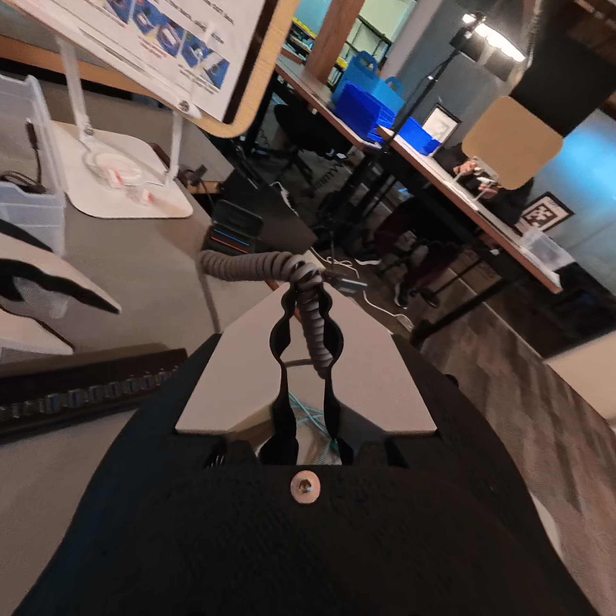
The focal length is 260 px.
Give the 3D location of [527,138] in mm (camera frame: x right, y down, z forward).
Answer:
(918, -708, 1079)

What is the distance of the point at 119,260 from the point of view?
0.345m

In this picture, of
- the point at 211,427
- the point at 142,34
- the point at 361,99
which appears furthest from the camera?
the point at 361,99

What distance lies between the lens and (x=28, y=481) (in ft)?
0.652

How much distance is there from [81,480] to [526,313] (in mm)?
4135

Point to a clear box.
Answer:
(30, 200)

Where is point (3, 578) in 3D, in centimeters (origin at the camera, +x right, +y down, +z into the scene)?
(-20.0, 17.8, 17.0)

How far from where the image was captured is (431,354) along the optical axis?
198.4cm

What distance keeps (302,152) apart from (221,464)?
138.13 inches

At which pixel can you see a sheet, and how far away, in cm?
[212, 44], 31.5 cm

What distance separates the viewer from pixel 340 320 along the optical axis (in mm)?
103

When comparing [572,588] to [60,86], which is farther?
[60,86]

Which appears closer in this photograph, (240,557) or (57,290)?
(240,557)

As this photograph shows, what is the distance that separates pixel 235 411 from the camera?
0.068 meters

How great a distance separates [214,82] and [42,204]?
24.8cm

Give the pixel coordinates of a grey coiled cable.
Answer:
[313,326]

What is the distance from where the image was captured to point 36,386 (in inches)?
8.44

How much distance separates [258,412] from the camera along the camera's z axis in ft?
0.224

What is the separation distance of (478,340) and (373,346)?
303.3 cm

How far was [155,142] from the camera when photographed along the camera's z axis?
0.541 meters
